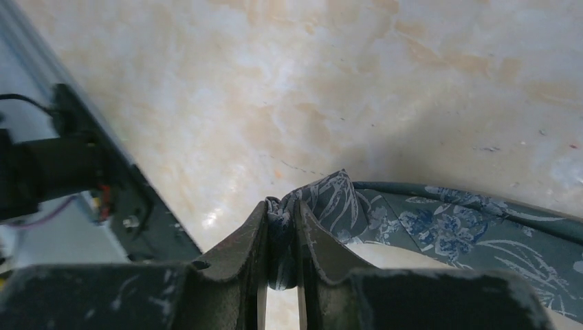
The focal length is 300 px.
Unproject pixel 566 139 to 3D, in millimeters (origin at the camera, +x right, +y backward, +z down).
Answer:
(117, -124, -12)

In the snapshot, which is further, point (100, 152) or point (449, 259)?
point (100, 152)

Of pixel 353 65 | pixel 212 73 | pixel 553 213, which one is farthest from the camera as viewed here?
pixel 212 73

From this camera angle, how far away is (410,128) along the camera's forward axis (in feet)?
0.516

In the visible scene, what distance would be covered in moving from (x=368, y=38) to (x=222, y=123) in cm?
12.3

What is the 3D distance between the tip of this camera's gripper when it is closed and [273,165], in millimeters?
67

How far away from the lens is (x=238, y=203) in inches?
9.46

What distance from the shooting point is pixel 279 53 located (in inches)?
7.43

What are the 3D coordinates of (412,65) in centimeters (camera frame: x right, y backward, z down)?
(6.1, -14.9, -5.1)

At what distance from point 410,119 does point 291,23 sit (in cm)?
9.1

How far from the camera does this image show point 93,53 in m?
0.305

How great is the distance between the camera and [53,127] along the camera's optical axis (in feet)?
1.178

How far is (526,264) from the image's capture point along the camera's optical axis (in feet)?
0.427

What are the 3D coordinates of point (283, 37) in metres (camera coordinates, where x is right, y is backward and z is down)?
(-0.005, -0.184, -0.081)

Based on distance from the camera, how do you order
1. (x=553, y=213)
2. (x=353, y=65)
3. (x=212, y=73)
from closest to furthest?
(x=553, y=213)
(x=353, y=65)
(x=212, y=73)

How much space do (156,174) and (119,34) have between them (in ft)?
0.446

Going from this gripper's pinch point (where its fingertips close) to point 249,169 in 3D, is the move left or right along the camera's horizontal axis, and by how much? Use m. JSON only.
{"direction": "left", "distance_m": 0.028}

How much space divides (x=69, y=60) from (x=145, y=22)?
15.3 centimetres

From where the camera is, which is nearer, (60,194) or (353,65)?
(353,65)

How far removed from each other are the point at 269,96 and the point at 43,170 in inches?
9.41

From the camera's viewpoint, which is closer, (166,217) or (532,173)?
(532,173)

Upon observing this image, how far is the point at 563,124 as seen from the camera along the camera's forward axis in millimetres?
124

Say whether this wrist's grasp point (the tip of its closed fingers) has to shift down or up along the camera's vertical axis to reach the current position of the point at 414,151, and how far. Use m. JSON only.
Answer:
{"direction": "up", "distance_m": 0.029}

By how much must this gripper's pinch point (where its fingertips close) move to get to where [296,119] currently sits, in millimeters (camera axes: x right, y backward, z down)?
(7, -44, -51)

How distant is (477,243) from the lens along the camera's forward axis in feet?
0.454

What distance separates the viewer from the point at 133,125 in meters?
0.296

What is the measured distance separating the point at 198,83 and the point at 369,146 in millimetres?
144
